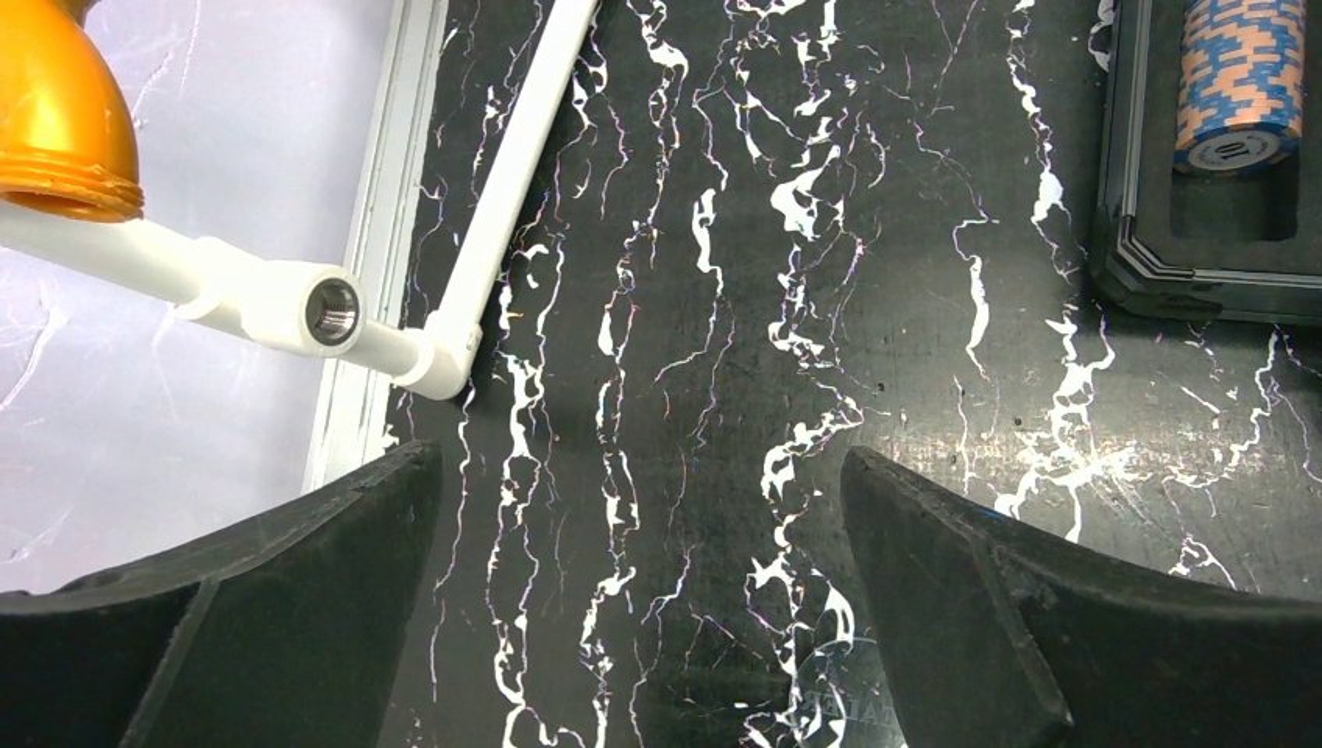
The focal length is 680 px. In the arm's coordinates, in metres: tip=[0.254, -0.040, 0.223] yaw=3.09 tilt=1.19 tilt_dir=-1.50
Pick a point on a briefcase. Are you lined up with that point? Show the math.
Briefcase: pixel (1201, 265)
Where the gripper would land, going straight down: (766, 528)
Error right in the image ≈ 0.182 m
Error up in the image ≈ 0.093 m
Image right, in the arm's axes = (cos(yaw), sin(yaw)) = (cos(3.09), sin(3.09)) = (-0.999, 0.052)
Image up, in the arm's axes = (-sin(yaw), cos(yaw)) = (-0.052, -0.999)
Move = error right × image right + error up × image up = 0.182 × (-0.999, 0.052) + 0.093 × (-0.052, -0.999) = (-0.187, -0.083) m
New position = tip + move = (0.254, -0.040) + (-0.187, -0.083) = (0.067, -0.123) m
Distance to move = √((-0.187)² + (-0.083)²) = 0.205 m
Lined up (within 0.02 m)? 0.205 ≥ 0.02, so no
